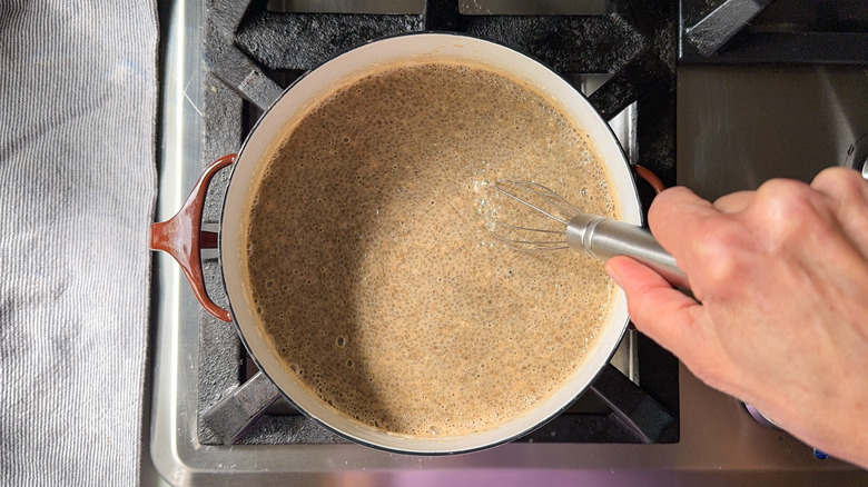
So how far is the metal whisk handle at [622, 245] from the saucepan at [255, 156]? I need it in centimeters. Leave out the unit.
20.6

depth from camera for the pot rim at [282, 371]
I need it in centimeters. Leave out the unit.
42.5

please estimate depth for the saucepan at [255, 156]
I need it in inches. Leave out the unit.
16.4

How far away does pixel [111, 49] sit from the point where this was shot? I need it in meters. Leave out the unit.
0.437

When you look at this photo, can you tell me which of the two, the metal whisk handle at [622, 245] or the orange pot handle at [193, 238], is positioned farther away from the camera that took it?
orange pot handle

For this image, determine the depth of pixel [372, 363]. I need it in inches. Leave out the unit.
16.9

